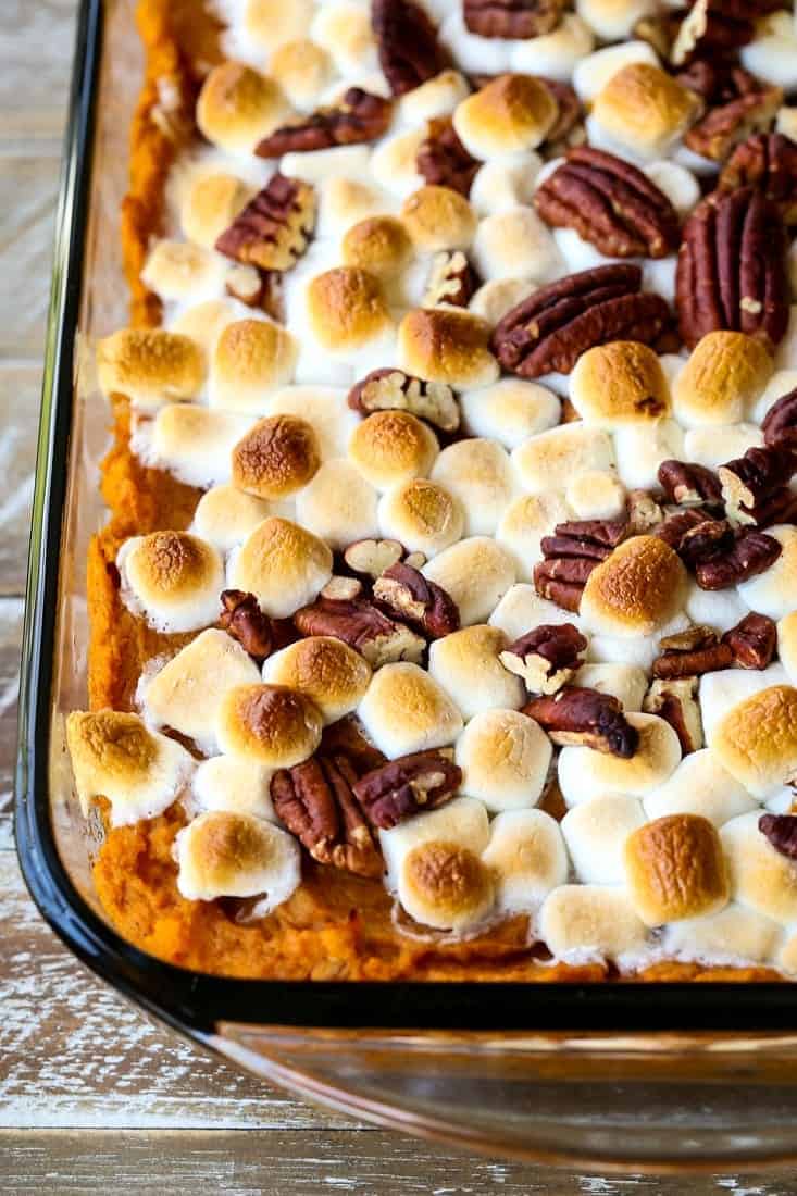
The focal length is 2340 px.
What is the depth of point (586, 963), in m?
0.361
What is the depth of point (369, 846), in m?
0.368
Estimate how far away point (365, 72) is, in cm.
45.3
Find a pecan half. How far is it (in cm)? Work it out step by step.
Position in the image: (577, 320)
Opposite edges: (493, 349), (659, 296)
Size in pixels = √((659 − 493)² + (349 − 296)²) = 174 px
Physical size ≈ 3.1 cm
Depth = focal length × physical size / size in pixels = 2340 × 3.1 / 174 = 41.7 cm
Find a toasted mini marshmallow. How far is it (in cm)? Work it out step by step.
Position in the image: (125, 764)
Opposite edges: (66, 726), (176, 797)
Size in pixels = √((176 − 66)² + (797 − 726)²) = 131 px
Physical size ≈ 2.1 cm
Depth = focal length × physical size / size in pixels = 2340 × 2.1 / 131 = 37.5 cm
